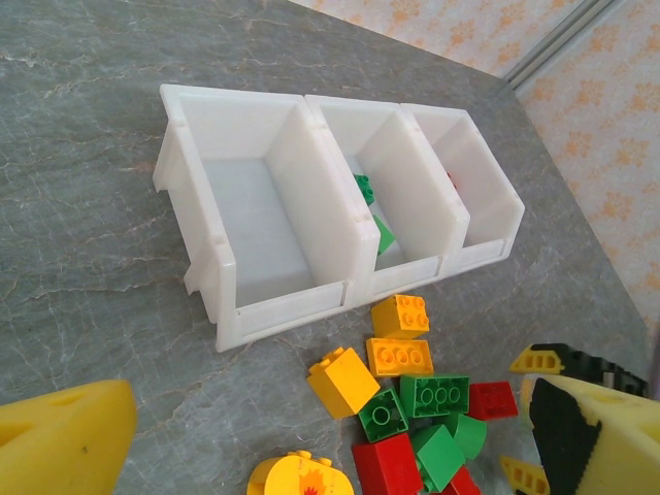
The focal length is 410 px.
Input: Are both of these false from the camera's view: 'the green brick at (384, 420) is right of the gripper' and 'the gripper is left of the green brick at (384, 420)'?
Output: No
Input: Is it true that the green lego at (438, 454) is anywhere but the left half of the image?
Output: Yes
